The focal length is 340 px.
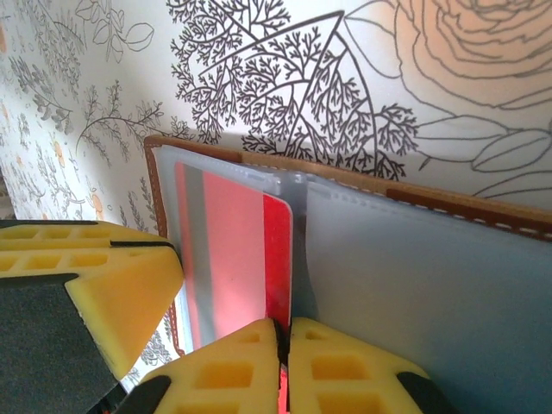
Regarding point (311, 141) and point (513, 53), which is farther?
point (311, 141)

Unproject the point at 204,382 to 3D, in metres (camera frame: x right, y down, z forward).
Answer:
(-0.014, 0.034, 0.065)

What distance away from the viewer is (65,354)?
9.2 centimetres

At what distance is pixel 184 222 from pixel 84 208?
0.449 feet

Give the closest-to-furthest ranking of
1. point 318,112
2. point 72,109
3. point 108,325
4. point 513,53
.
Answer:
point 513,53, point 318,112, point 108,325, point 72,109

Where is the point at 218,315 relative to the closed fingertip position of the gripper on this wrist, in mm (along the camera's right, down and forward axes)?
(-22, 3, 25)

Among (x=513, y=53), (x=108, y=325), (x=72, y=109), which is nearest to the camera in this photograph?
(x=513, y=53)

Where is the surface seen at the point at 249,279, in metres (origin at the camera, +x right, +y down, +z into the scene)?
(-0.008, 0.021, 0.096)

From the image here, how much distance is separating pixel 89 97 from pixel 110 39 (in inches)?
1.69

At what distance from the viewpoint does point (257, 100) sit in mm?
86

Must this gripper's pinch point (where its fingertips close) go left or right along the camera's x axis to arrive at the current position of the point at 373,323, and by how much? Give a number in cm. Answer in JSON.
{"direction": "right", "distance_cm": 1.9}

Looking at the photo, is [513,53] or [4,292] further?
[4,292]

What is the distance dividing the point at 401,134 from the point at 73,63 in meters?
0.167

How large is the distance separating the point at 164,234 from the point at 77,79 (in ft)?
0.306

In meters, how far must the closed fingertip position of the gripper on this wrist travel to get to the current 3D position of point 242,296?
0.017

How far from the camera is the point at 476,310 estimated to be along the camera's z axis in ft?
0.185

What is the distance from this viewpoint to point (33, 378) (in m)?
0.090

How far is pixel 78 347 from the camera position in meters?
0.093

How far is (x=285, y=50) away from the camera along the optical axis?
0.075 meters

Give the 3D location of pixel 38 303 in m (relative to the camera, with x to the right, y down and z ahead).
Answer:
(-0.062, 0.025, 0.086)

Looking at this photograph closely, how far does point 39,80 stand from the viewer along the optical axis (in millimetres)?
207

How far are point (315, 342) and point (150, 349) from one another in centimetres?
17.4

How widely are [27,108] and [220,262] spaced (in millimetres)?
237

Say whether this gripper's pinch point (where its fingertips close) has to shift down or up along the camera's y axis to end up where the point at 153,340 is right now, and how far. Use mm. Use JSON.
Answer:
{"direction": "down", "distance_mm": 44}

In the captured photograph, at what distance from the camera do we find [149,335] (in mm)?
110

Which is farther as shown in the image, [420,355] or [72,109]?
[72,109]

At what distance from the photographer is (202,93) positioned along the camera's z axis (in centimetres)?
10.1
